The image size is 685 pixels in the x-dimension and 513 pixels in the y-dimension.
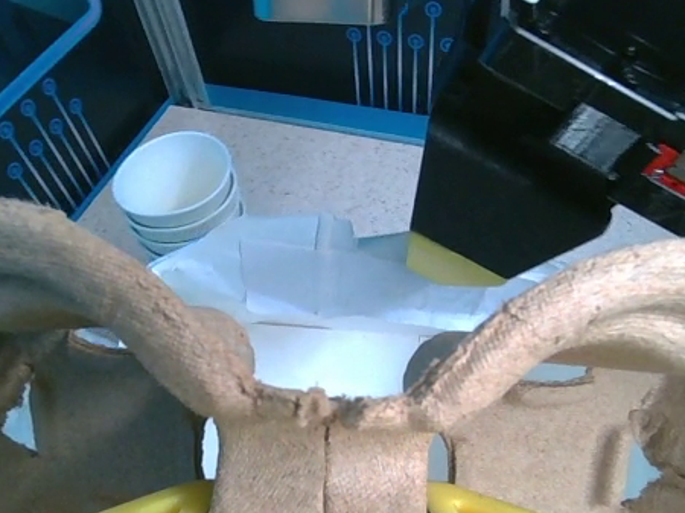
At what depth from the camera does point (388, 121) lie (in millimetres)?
748

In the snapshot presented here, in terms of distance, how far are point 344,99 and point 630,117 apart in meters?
0.676

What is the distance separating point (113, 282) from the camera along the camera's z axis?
6.2cm

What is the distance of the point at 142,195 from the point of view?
0.430 m

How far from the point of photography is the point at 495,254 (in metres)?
0.182

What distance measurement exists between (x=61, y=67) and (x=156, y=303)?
2.248ft

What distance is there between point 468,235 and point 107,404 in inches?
4.61

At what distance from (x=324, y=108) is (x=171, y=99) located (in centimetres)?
22.7

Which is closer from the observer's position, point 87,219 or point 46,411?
point 46,411

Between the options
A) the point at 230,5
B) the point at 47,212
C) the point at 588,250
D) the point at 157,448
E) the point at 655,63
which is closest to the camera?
the point at 47,212

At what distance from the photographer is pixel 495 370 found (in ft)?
0.204

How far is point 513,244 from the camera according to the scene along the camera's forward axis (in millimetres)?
177

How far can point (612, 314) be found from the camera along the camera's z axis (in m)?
0.067

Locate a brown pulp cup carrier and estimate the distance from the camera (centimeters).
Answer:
(6, 280), 7.1 centimeters

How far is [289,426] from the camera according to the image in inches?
2.60

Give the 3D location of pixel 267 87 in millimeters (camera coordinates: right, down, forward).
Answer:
(-103, -227, 811)

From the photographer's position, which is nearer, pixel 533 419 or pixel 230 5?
pixel 533 419

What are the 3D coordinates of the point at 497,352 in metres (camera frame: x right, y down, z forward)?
(0.016, 0.010, 0.062)
